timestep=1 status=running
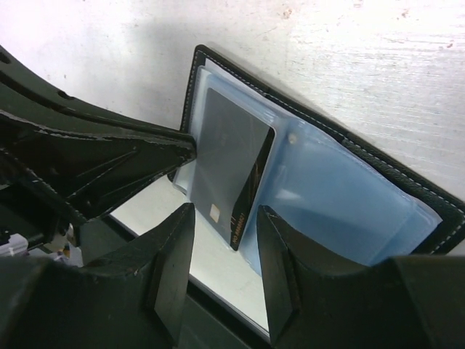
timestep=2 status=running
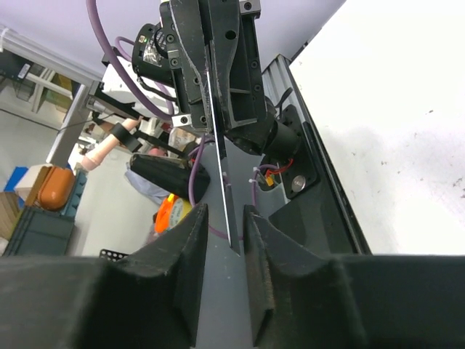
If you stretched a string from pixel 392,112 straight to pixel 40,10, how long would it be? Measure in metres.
0.684
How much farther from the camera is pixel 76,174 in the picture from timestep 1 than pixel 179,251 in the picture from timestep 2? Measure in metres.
0.084
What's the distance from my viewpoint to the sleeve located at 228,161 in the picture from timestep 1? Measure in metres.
0.166
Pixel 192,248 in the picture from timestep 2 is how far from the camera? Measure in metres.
0.090
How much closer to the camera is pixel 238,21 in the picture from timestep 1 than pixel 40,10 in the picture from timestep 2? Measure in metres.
0.425
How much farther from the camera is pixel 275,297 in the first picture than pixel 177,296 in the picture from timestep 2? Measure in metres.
0.024
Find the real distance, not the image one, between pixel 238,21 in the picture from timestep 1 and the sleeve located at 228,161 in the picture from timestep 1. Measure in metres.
0.075
